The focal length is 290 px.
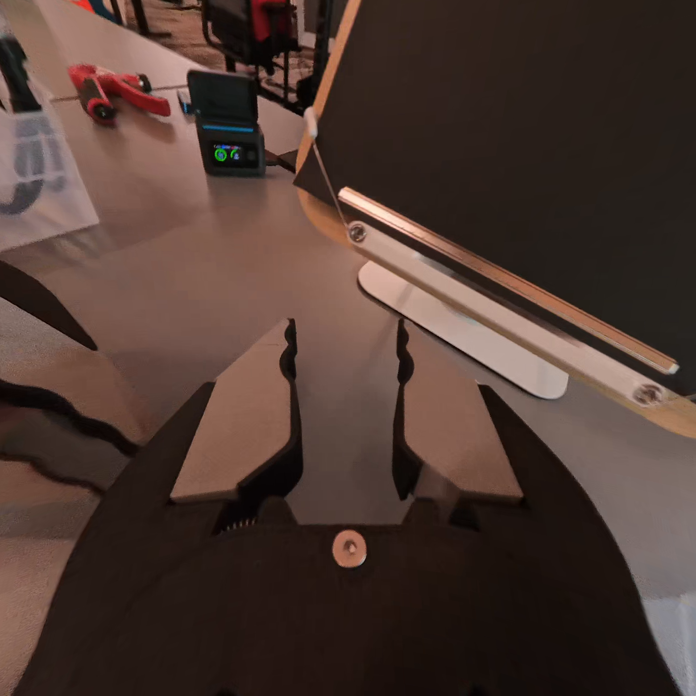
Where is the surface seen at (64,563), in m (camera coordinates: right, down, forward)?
(-0.140, 0.106, 0.144)

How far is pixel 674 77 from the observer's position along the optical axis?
0.135m

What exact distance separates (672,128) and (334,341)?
22.5 centimetres

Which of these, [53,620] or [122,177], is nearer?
[53,620]

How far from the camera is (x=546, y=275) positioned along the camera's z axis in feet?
0.546

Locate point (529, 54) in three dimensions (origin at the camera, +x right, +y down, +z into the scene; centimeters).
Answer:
(9.4, -15.2, 15.2)

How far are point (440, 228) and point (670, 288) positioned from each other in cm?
12.0

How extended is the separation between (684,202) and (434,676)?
0.215 m

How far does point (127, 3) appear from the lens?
3.076 m

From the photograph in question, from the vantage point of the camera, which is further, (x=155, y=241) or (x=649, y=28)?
(x=155, y=241)

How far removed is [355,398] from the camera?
227 mm

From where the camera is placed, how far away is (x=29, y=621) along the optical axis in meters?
0.131

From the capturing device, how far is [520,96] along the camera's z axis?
15.6 centimetres

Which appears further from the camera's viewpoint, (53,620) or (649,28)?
(649,28)

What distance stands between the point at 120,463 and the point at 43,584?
0.186ft

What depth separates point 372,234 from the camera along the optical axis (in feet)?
0.625

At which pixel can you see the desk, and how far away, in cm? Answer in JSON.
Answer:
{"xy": [211, 286], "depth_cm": 26.6}

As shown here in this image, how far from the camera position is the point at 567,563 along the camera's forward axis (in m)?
0.052

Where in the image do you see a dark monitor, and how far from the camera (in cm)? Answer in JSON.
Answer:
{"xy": [527, 132], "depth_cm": 15.7}
